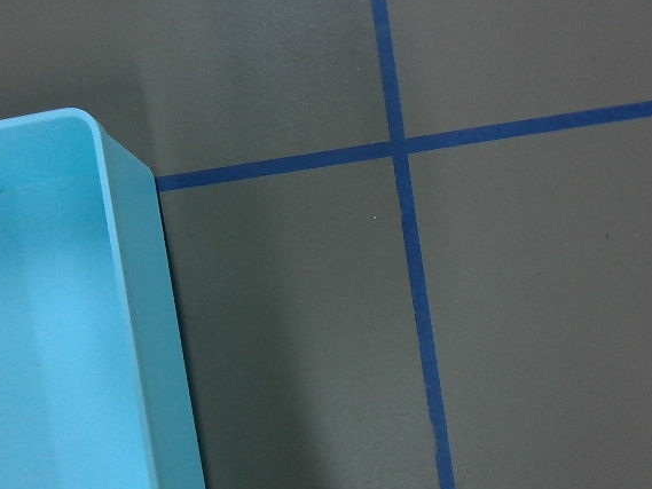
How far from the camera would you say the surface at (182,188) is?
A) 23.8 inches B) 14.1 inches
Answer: B
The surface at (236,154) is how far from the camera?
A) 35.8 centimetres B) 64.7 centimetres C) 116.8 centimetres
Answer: A
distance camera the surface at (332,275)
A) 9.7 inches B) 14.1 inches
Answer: B
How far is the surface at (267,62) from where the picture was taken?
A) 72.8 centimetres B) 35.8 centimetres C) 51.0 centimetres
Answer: B
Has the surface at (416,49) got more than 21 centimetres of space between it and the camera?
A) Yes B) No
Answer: A
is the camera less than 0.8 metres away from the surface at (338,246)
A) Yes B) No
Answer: A
